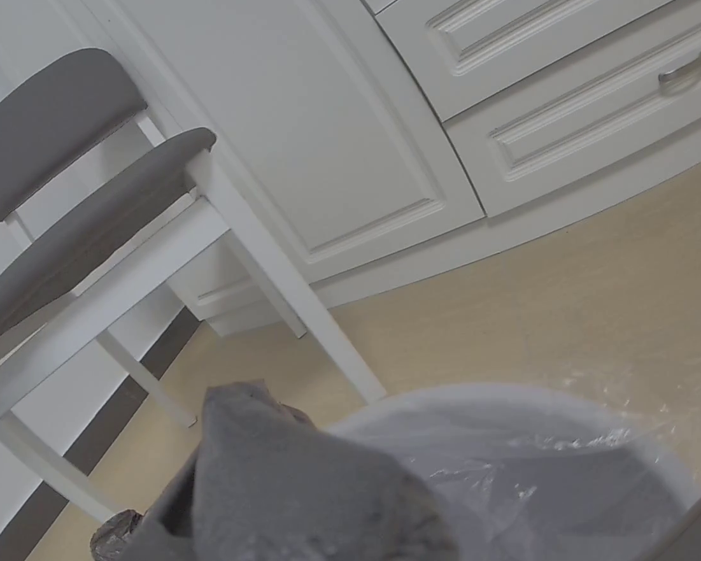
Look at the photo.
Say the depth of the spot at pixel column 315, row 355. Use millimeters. ~673 millimeters
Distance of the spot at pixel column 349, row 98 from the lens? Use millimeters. ~473 millimeters
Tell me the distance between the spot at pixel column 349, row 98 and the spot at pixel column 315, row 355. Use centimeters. ~48.1 centimeters
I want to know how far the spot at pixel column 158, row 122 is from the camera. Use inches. ~21.1 inches
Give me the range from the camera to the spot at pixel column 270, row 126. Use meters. ~0.521 meters
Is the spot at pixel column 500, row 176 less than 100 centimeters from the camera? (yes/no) yes
